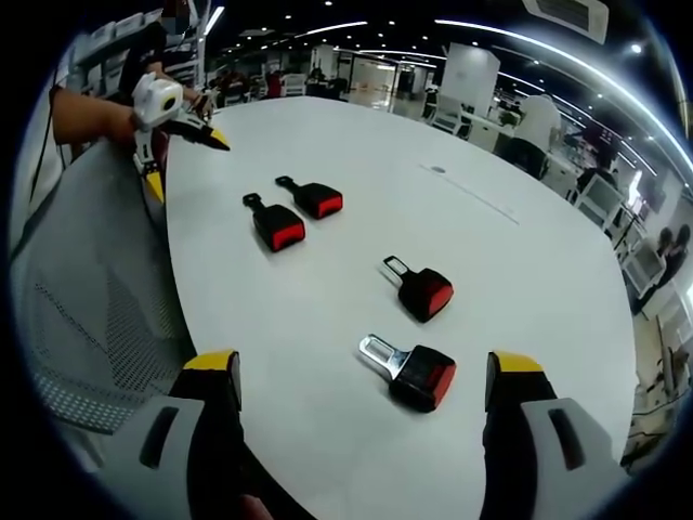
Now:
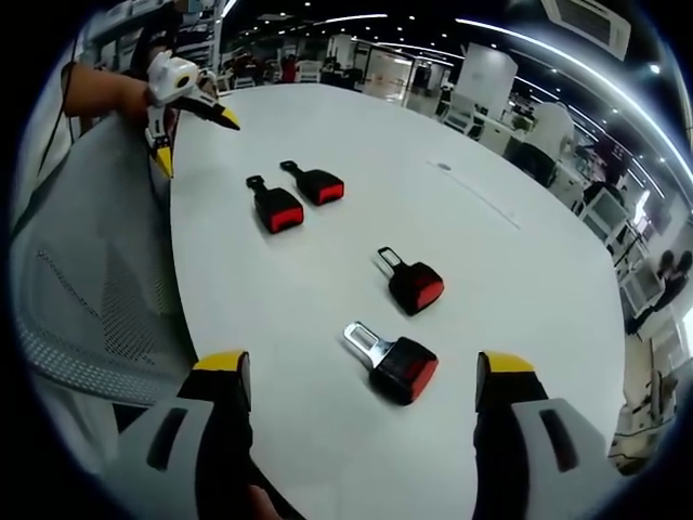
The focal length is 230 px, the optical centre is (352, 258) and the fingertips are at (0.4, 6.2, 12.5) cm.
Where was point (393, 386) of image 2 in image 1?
[414, 394]
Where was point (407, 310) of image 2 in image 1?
[419, 317]
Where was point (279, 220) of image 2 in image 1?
[281, 237]
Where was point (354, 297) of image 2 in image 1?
[364, 309]
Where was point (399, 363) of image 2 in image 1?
[418, 372]
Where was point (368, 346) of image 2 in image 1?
[385, 357]
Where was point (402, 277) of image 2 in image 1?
[411, 285]
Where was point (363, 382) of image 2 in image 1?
[382, 394]
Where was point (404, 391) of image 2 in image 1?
[426, 399]
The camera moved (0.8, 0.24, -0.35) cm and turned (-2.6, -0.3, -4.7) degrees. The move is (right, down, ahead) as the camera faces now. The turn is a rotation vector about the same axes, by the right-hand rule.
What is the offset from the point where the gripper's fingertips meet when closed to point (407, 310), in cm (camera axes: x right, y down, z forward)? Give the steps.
Same point in image 1: (419, 317)
Lens distortion: small
With the camera's turn undone = (419, 317) rotated by (2.6, 0.3, 4.7) degrees = (415, 311)
Disparity in x = 415 - 407 = 8 px, too small to triangulate
Estimated depth ~ 25.0 cm
Right of the camera ~ 6.2 cm
Down from the camera ~ 5.8 cm
Offset = (right, down, depth) - fingertips = (6.2, 5.8, 25.0) - (0.4, 6.2, 12.5) = (5.8, -0.4, 12.5) cm
Is that point where the fingertips would close? no
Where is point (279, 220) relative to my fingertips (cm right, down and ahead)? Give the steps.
Same point in image 1: (281, 237)
Lens distortion: small
With the camera's turn undone = (281, 237) rotated by (2.6, 0.3, 4.7) degrees = (284, 221)
Disparity in x = 284 - 279 = 5 px, too small to triangulate
Estimated depth ~ 28.7 cm
Right of the camera ~ -9.5 cm
Down from the camera ~ -5.0 cm
Offset = (right, down, depth) - fingertips = (-9.5, -5.0, 28.7) - (0.4, 6.2, 12.5) = (-9.9, -11.2, 16.2) cm
Is that point where the fingertips would close? no
